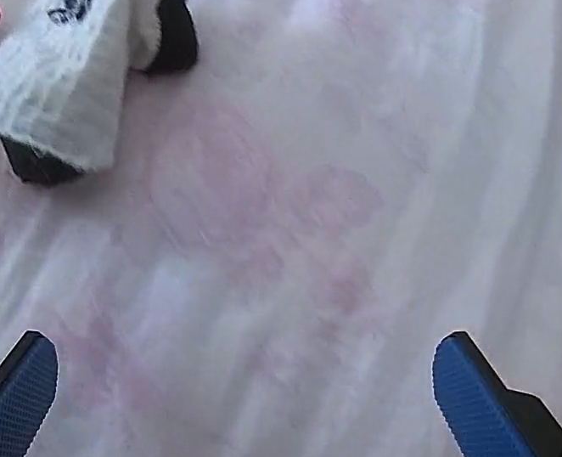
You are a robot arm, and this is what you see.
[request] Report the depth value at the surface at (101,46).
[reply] roughly 15.6 centimetres
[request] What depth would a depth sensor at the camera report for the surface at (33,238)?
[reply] roughly 17.9 centimetres
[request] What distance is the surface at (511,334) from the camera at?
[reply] roughly 18.2 centimetres
